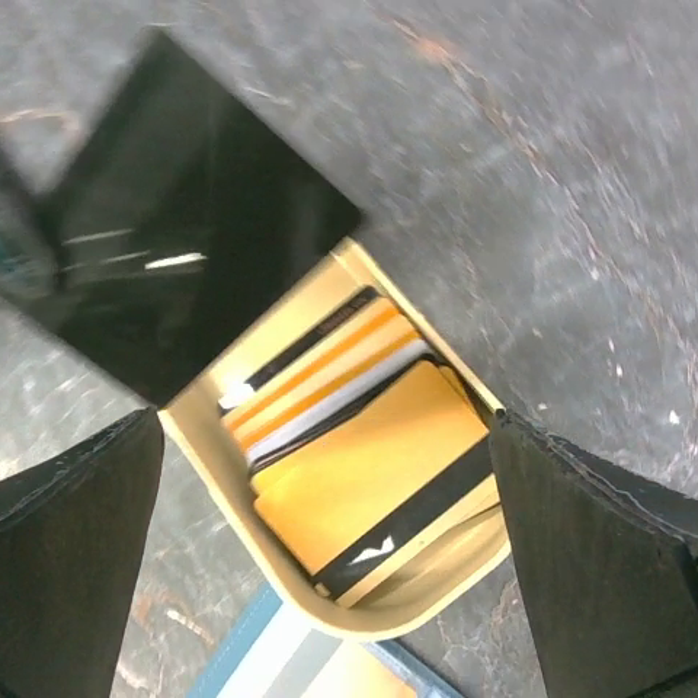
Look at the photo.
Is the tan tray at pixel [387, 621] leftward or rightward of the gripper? right
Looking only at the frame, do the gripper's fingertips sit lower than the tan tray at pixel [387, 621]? no
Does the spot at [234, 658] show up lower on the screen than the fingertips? yes
